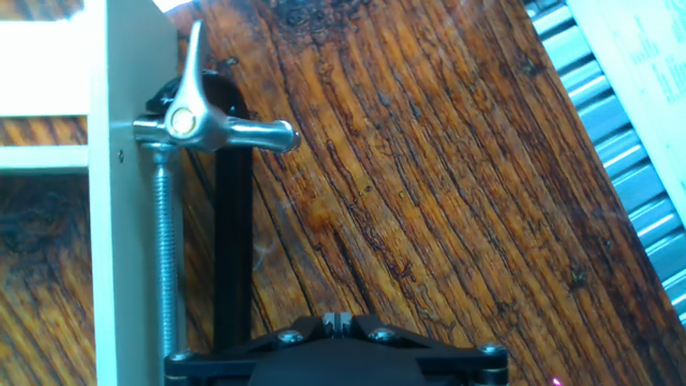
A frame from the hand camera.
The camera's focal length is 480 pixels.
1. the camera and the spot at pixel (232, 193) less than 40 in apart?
yes
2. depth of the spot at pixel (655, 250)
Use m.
Approximately 0.493 m.
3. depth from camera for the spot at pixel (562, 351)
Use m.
I'd estimate 0.484 m.
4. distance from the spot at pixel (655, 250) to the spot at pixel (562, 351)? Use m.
Just about 0.140 m.
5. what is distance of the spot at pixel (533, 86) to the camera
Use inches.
Somewhere near 18.9 in.
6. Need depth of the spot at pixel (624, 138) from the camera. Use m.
0.489 m, roughly.
